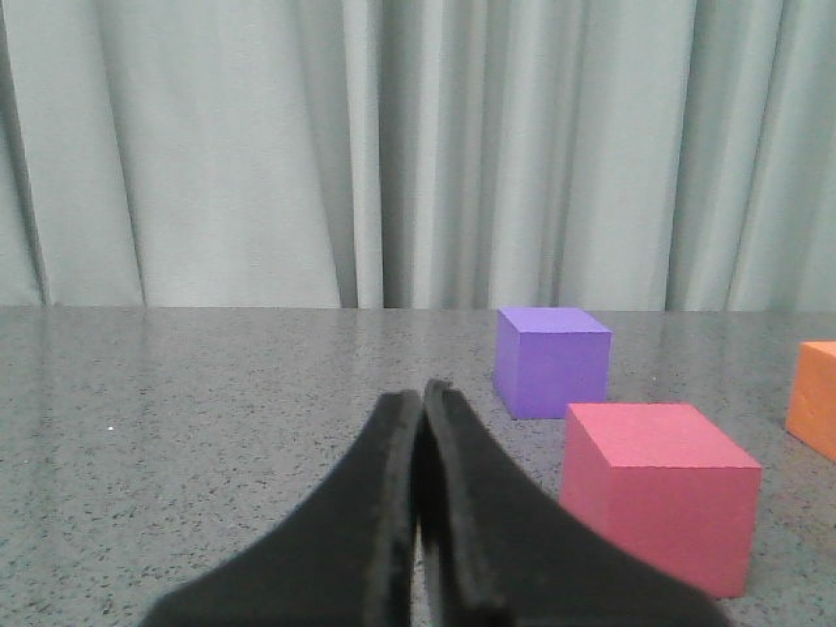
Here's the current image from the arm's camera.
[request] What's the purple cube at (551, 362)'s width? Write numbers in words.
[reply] Eight centimetres.
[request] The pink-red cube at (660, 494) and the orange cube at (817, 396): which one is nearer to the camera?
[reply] The pink-red cube.
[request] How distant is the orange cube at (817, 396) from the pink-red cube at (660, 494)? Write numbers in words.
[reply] Twenty centimetres.
